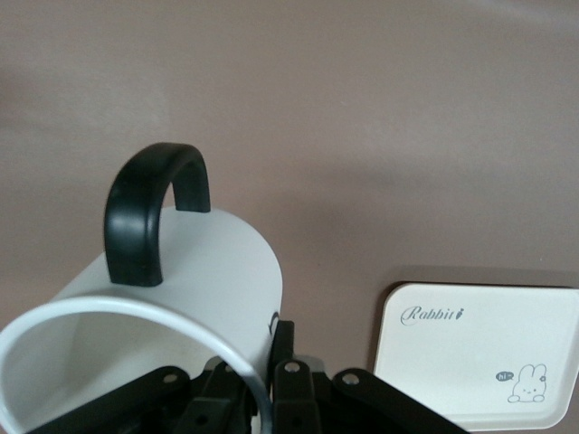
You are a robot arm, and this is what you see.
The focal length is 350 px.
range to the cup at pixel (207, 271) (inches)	5
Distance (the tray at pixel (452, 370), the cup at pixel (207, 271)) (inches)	19
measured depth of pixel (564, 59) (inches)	16
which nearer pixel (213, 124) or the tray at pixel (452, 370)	pixel (213, 124)
